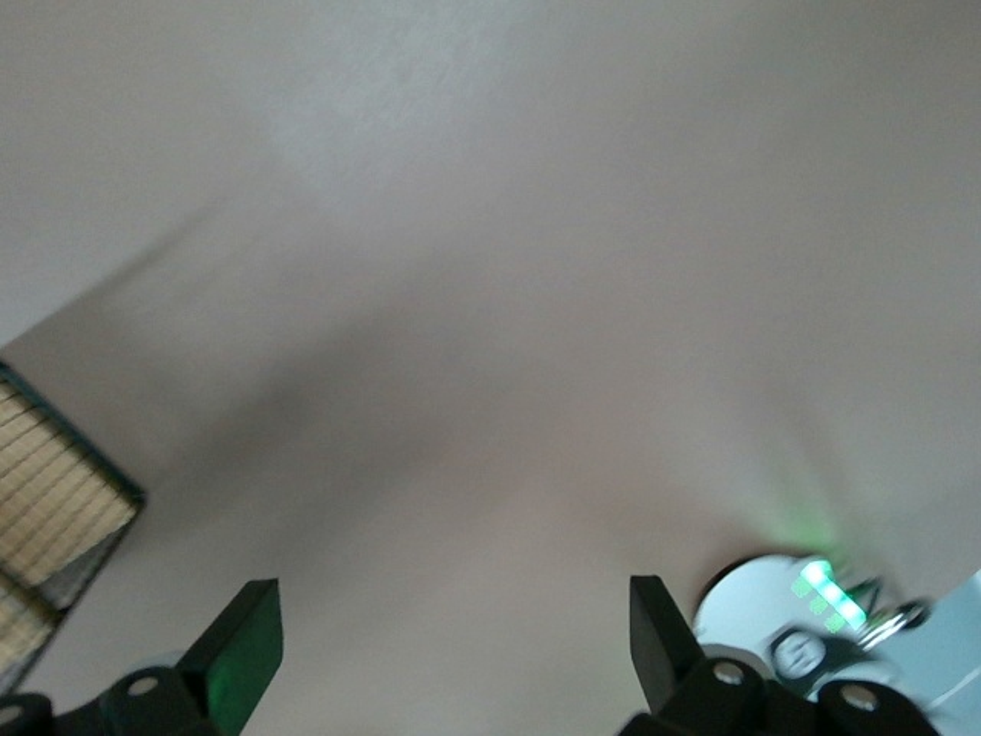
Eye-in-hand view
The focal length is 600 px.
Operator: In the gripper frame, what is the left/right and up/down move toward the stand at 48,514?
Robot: The gripper should go 30.9 cm to the left and 7.4 cm down.
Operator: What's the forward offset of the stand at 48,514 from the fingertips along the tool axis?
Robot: The stand at 48,514: 25.6 cm.
